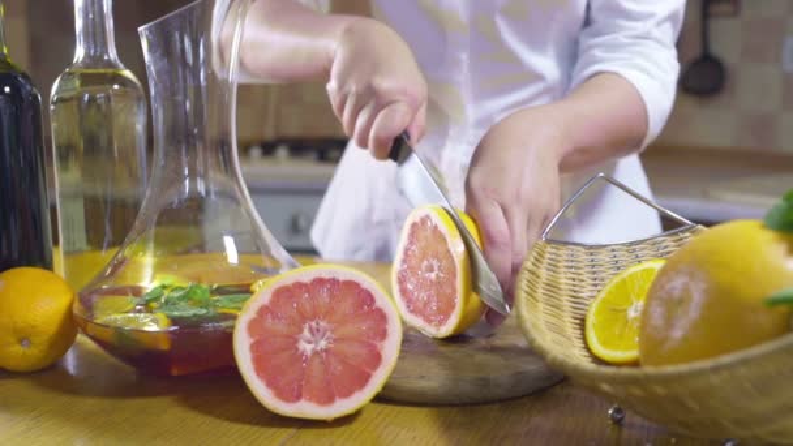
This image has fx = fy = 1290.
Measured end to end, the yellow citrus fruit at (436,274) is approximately 11.1 centimeters.
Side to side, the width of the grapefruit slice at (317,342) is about 11.9 centimeters.
